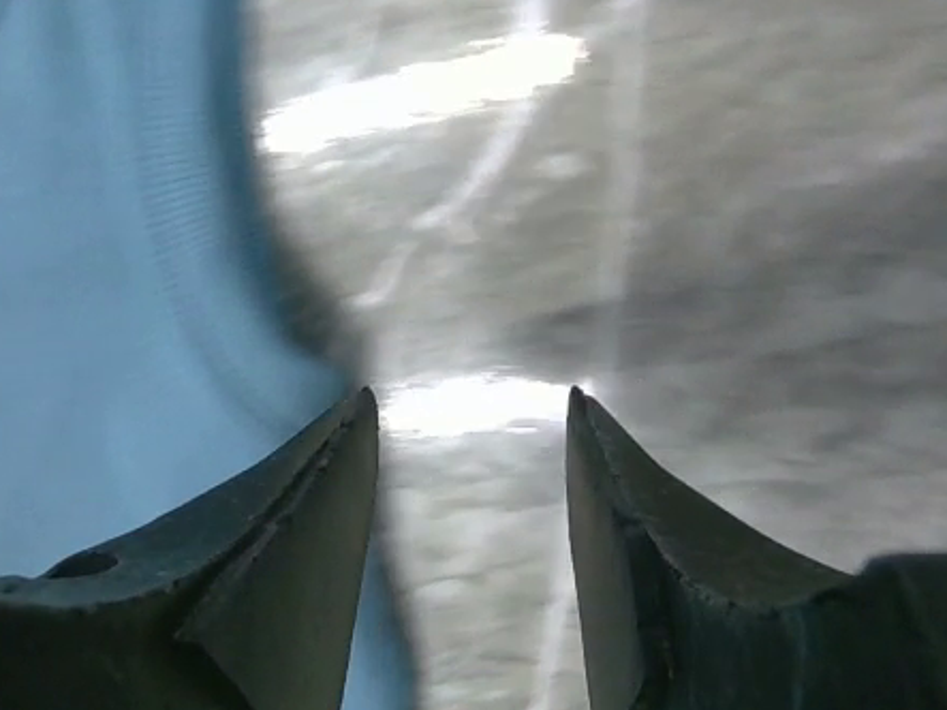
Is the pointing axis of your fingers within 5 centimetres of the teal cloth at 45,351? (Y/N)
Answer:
N
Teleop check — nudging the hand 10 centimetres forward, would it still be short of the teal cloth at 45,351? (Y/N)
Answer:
N
